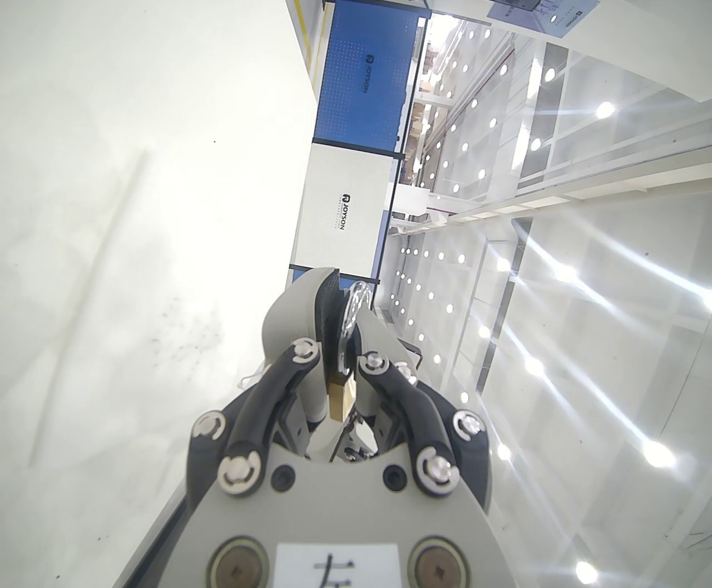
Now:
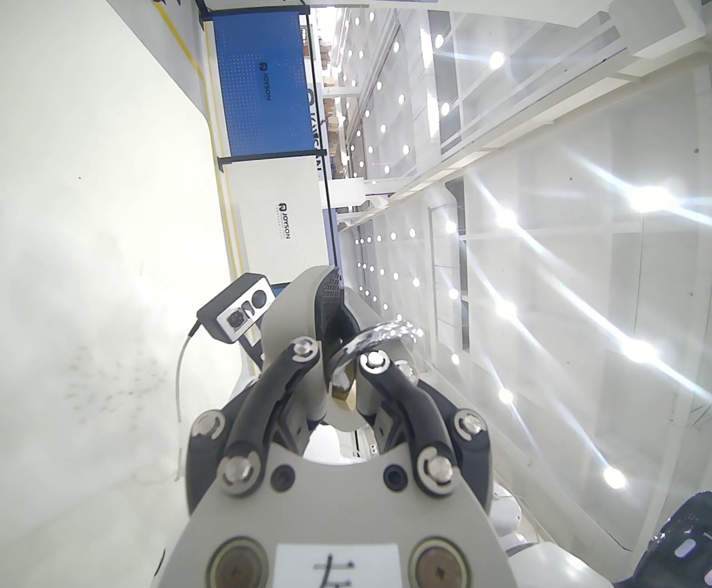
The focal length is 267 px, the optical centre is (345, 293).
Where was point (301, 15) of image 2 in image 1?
[421, 18]
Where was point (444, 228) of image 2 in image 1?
[496, 263]
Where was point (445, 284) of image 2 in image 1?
[477, 320]
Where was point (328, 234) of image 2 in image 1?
[381, 235]
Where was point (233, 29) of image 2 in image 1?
[353, 16]
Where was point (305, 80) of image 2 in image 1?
[406, 82]
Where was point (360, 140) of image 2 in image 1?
[437, 152]
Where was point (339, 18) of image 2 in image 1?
[454, 28]
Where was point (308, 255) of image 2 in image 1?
[354, 251]
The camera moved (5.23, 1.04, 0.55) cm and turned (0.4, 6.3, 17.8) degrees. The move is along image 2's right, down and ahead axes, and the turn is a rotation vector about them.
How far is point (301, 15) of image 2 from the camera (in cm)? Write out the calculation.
Match in image 1: (421, 18)
Lens distortion: too large to triangulate
Depth by eye ≈ 244.1 cm
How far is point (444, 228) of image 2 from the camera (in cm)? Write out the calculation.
Match in image 1: (496, 263)
Lens distortion: small
With the camera's turn undone = (496, 263) rotated by (-0.4, -6.3, -17.8) degrees = (445, 228)
Disparity in x = 445 - 444 = 1 px, too small to triangulate
Depth by eye ≈ 596.7 cm
